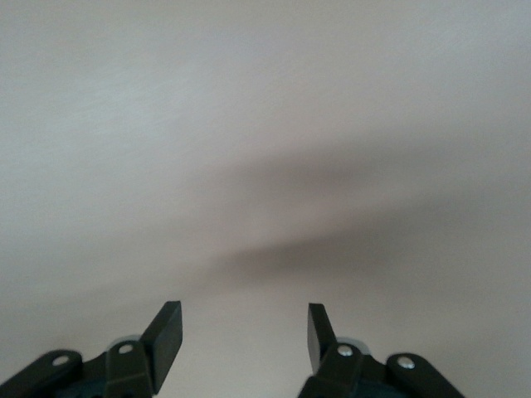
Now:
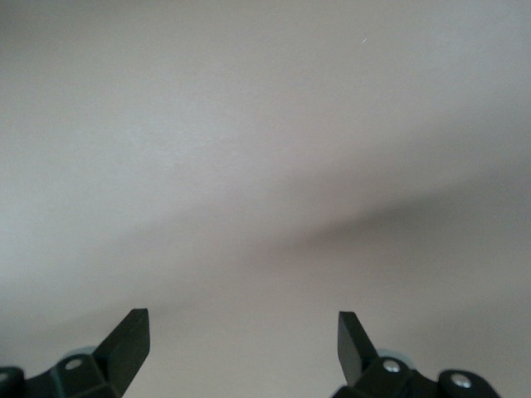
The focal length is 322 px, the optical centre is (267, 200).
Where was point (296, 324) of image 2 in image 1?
[261, 344]
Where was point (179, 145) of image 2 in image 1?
[97, 42]
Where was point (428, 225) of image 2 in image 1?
[465, 213]
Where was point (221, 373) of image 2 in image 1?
out of view
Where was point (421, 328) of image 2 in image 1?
[433, 356]
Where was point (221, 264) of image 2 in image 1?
[154, 248]
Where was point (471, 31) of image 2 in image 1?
out of view
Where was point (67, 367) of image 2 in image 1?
on the gripper
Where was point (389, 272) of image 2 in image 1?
[403, 276]
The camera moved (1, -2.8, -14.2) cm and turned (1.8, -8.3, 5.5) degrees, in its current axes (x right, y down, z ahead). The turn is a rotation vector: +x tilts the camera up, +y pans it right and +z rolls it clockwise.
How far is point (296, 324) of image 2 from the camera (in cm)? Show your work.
Same point in image 1: (261, 344)
Lens distortion: small
With the camera's turn undone = (261, 344) rotated by (-1.8, 8.3, -5.5) degrees = (323, 356)
Disparity in y = 356 - 324 = 32 px
Pixels from centre = 356 - 200 = 156 px
Depth = (focal length * move down - pixels from centre * move ahead) / disparity = (322 * (-2.8) - 156 * (-14.2)) / 32 = (-901.6 - (-2215.2)) / 32 = 1313.6 / 32 = 41.0 cm
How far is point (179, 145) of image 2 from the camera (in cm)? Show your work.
Same point in image 1: (97, 42)
Lens distortion: small
With the camera's turn undone = (97, 42) rotated by (-1.8, 8.3, -5.5) degrees = (142, 77)
Disparity in y = 77 - 145 = -68 px
Pixels from centre = 77 - 200 = -123 px
Depth = (focal length * move down - pixels from centre * move ahead) / disparity = (322 * (-2.8) - (-123) * (-14.2)) / (-68) = (-901.6 - 1746.6) / (-68) = -2648.2 / (-68) = 38.9 cm
